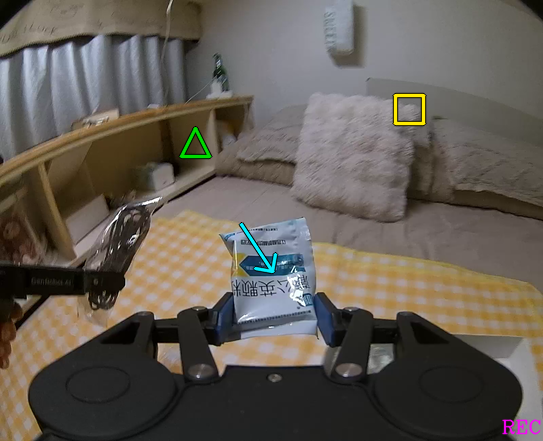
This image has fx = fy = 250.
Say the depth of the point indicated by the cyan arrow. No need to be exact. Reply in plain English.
The camera is 5in from the point indicated by the cyan arrow.

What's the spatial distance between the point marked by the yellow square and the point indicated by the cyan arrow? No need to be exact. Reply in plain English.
Looks like 28in.

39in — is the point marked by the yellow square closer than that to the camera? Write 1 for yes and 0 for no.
1

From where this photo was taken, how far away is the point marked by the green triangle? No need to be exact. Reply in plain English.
That's 39in.

